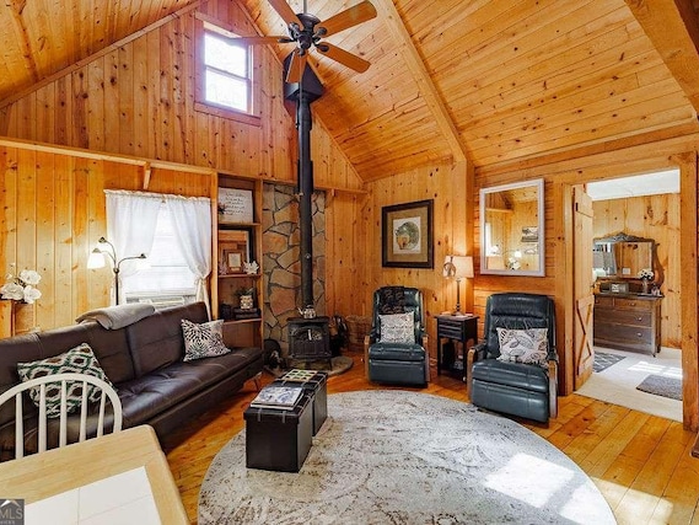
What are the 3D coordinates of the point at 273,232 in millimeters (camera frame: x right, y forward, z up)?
(-1073, 4985, 411)

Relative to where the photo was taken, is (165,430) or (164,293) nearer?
(165,430)

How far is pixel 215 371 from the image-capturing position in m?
3.17

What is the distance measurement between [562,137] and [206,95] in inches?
165

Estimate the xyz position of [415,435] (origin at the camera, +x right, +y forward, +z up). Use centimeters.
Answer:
(53, 291, -140)

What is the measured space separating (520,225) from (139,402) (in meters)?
5.56

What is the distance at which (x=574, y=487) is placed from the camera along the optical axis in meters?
2.30

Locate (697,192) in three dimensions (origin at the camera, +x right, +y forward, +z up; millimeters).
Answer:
(2887, 3077, 582)

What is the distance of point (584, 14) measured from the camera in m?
2.91

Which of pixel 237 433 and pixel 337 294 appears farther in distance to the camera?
pixel 337 294

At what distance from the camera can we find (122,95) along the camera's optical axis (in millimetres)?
3907

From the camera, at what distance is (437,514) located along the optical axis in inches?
80.1

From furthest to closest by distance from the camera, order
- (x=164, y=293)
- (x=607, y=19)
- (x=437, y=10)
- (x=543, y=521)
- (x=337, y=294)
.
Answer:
(x=337, y=294) → (x=164, y=293) → (x=437, y=10) → (x=607, y=19) → (x=543, y=521)

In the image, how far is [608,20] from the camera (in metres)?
2.86

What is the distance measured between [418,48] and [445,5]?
1.72 ft

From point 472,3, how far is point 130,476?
13.4 feet

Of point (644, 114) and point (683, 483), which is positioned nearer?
point (683, 483)

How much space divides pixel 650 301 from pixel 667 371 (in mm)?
1216

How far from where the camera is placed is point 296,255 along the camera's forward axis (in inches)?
205

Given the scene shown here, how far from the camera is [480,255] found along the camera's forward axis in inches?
180

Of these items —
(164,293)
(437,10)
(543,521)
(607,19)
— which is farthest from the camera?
(164,293)

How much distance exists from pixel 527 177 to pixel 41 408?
4561mm

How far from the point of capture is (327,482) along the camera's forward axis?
2299 millimetres
